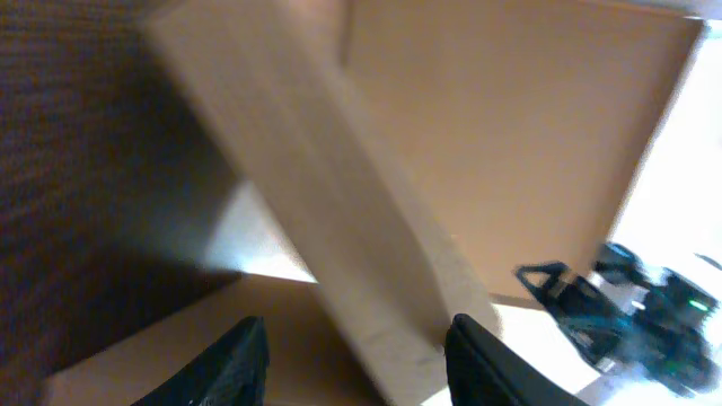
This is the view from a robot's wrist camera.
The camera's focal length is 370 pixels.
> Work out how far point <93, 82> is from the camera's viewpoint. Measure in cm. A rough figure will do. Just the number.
10
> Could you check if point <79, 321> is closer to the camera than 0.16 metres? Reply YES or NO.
YES
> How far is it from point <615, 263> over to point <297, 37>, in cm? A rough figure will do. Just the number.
52
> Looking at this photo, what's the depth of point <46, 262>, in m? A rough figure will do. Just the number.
0.09
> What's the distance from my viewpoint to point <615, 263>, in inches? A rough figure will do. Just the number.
19
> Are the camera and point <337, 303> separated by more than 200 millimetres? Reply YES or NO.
NO
